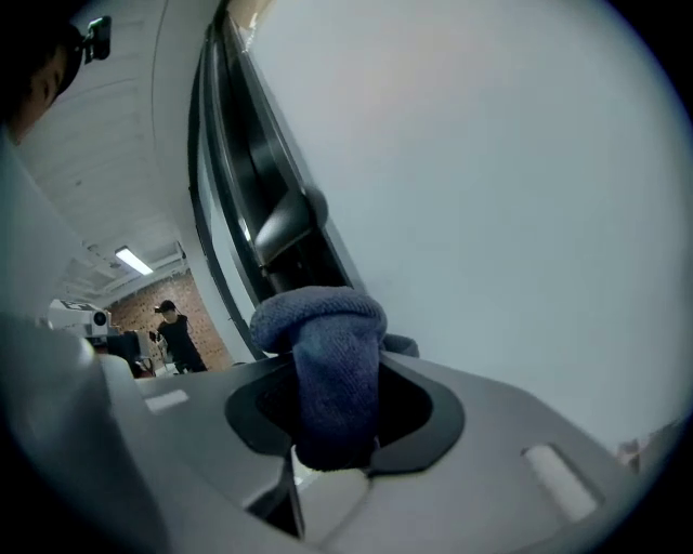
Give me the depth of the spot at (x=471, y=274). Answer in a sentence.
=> From the lens, the spot at (x=471, y=274) is about 0.089 m away.
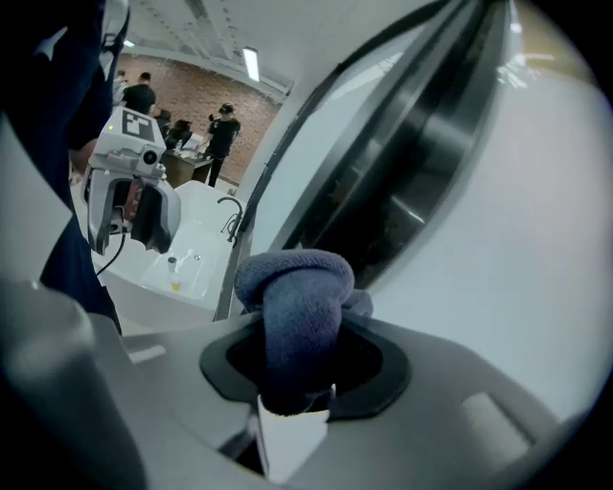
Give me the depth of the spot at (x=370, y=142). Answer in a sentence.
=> From the lens, the spot at (x=370, y=142) is about 0.161 m away.
